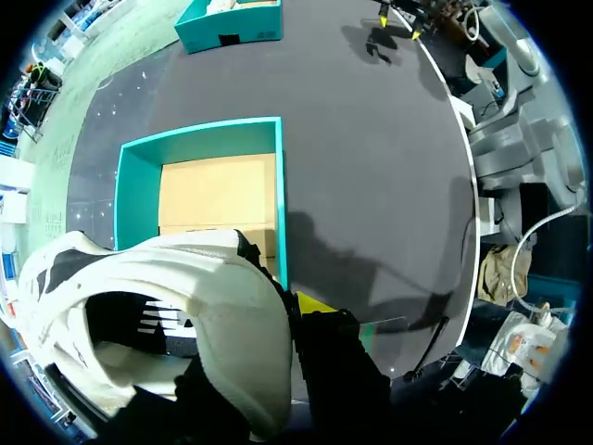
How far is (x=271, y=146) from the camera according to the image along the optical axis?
35.6 cm

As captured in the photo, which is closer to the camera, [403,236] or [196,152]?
[196,152]

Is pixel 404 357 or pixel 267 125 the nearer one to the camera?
pixel 267 125

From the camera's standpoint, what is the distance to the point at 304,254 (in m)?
0.393

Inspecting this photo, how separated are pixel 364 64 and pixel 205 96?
0.460m

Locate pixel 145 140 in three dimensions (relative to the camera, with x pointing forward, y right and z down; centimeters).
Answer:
(24.7, -24.6, -13.9)

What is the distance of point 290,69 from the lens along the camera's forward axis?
0.398 metres

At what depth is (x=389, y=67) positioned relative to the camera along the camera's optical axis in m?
0.413

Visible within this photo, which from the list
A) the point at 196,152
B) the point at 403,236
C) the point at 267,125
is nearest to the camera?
the point at 267,125

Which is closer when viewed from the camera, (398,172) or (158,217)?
(158,217)

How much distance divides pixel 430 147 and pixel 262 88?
47.0cm

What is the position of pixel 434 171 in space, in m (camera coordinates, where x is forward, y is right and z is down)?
(0.410, 0.387, -0.136)

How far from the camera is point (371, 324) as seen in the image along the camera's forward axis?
1.299 ft

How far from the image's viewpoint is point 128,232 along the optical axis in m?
0.272

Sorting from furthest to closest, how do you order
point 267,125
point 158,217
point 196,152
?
point 158,217 → point 196,152 → point 267,125

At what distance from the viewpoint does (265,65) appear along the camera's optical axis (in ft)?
1.299

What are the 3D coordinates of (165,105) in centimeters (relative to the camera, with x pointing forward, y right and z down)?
(38.3, -33.8, -31.7)

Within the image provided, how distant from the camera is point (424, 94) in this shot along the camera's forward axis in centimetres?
41.7

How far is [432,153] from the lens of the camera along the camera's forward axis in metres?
0.411

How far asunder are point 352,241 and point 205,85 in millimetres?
533

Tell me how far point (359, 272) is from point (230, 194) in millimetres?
319

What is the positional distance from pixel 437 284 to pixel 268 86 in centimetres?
67.9

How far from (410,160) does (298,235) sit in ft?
1.108
